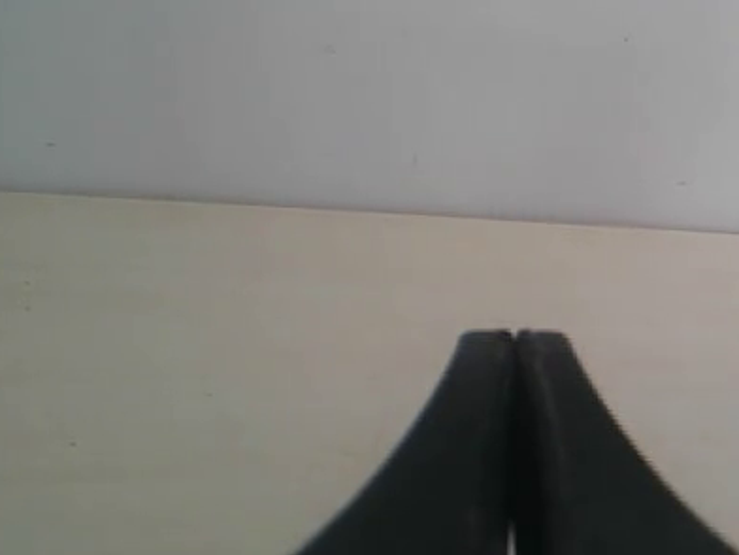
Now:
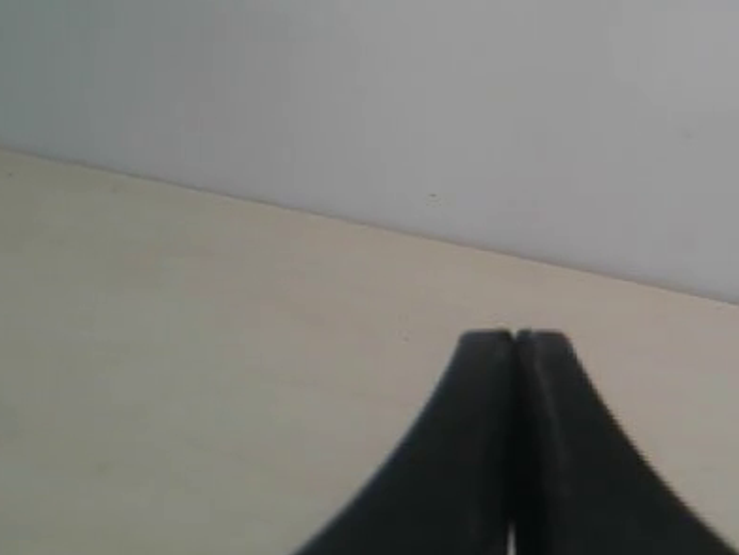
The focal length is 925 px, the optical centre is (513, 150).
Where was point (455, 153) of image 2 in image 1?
[74, 96]
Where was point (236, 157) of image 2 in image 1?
out of view
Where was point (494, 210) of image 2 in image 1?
[132, 153]
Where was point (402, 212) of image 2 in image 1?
[20, 169]
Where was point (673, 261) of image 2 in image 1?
[336, 180]
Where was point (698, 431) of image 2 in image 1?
[366, 342]
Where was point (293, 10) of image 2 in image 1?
out of view
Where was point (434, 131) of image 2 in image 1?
[43, 73]
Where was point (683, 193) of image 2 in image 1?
[336, 110]
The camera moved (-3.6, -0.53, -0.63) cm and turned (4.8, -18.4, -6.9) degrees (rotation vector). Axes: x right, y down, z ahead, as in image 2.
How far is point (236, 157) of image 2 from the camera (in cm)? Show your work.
In image 1: out of view, so can't triangulate
Depth ≈ 71.8 cm
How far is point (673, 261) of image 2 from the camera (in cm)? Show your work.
In image 1: (336, 180)
Lens distortion: small
Corrected for the turn = (336, 180) rotated by (-4.8, 18.4, 6.9) degrees = (628, 254)
Parallax in x = 628 − 673 = -45 px
Pixels from centre = 628 − 513 = 115 px
Depth = (focal length × move right − pixels from centre × move ahead) ÷ parallax = (925 × (-3.6) − 115 × (-0.63)) ÷ (-45) = (-3330 − (-72.45)) ÷ (-45) = -3257.55 ÷ (-45) = 72.4 cm
